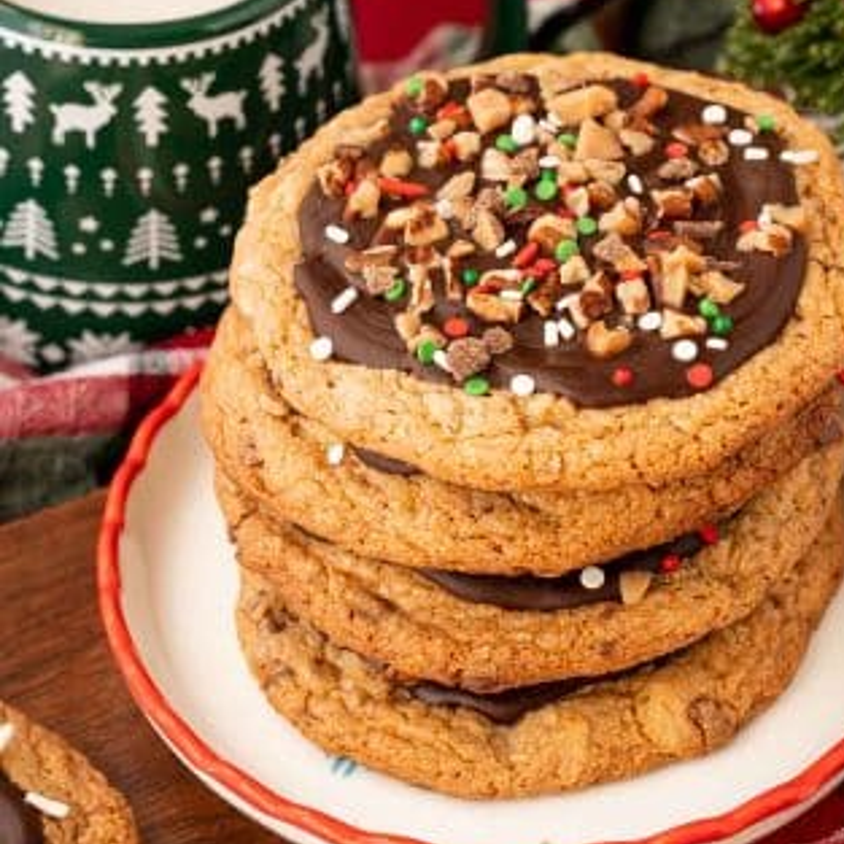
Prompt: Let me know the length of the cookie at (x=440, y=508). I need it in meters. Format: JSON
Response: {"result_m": 0.107}

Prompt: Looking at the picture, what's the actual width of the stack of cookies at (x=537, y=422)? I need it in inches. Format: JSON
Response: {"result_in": 4.5}

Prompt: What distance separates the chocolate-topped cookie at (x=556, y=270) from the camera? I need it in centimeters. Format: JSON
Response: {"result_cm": 62.9}

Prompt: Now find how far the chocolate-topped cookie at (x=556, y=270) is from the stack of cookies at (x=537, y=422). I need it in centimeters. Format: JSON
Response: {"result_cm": 3.5}

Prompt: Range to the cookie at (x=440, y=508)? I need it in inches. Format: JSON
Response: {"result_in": 24.0}

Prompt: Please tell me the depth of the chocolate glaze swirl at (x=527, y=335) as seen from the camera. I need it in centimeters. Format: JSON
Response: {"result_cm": 61.8}

